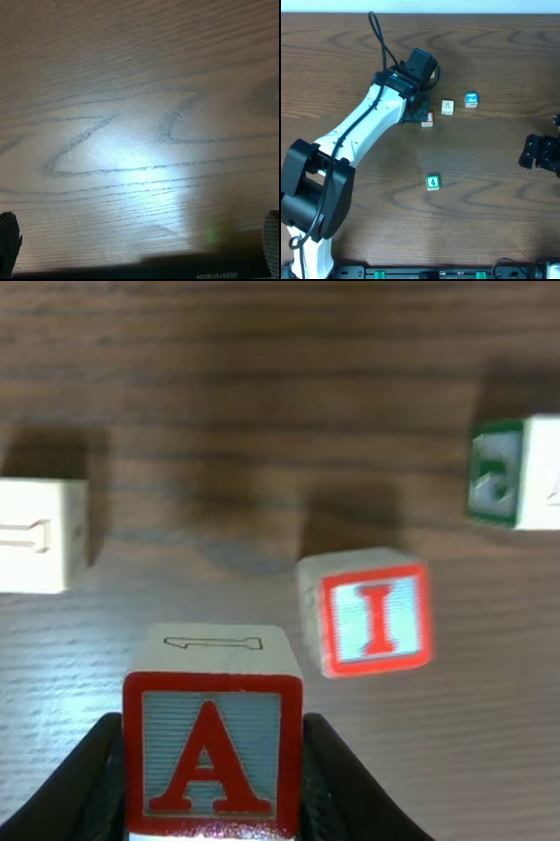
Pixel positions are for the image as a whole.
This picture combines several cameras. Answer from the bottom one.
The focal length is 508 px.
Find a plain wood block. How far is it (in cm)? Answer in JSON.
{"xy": [19, 535], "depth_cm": 13.3}
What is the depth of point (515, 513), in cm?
13.6
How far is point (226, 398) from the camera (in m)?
0.158
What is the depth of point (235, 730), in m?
0.077
